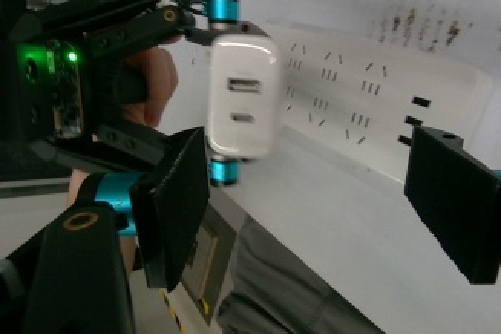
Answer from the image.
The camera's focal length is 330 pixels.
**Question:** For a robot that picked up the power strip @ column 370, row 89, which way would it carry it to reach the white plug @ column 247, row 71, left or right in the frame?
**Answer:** left

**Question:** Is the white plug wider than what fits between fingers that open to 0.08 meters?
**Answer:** nope

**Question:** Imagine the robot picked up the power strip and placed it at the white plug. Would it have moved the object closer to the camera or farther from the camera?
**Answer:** closer

